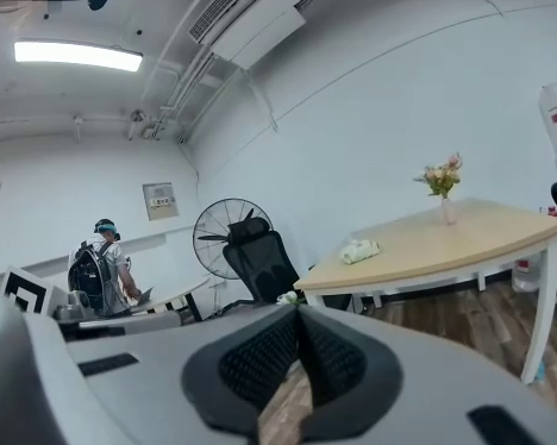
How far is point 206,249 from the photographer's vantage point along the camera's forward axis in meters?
1.613

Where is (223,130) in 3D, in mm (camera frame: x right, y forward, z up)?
(-808, 2366, 1297)

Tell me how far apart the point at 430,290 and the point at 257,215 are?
173.0 centimetres

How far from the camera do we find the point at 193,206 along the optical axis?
2.806 meters

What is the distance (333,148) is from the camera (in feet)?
4.889

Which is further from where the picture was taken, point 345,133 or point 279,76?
point 279,76

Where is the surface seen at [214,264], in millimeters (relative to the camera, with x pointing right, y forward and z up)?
(-590, 1620, -387)

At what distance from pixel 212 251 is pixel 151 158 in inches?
78.75

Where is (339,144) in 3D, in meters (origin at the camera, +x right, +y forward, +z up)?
(0.530, 1.448, 0.695)

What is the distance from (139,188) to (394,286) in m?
2.997

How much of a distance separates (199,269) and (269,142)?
2.105 metres

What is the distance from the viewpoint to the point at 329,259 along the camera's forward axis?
0.917 meters

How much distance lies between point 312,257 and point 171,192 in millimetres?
2289

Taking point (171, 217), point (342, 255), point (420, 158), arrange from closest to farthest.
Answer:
point (342, 255) < point (420, 158) < point (171, 217)

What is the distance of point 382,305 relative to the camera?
1397 millimetres

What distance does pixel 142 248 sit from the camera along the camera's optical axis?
7.096 feet

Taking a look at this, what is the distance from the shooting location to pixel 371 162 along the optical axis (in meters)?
1.308

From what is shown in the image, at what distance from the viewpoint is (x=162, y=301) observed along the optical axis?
1424mm

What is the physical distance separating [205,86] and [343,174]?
2337 millimetres

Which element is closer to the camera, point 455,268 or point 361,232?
point 455,268

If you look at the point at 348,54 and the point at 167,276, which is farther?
the point at 167,276

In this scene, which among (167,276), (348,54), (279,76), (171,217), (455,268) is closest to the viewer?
(455,268)

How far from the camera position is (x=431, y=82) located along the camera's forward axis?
0.869m
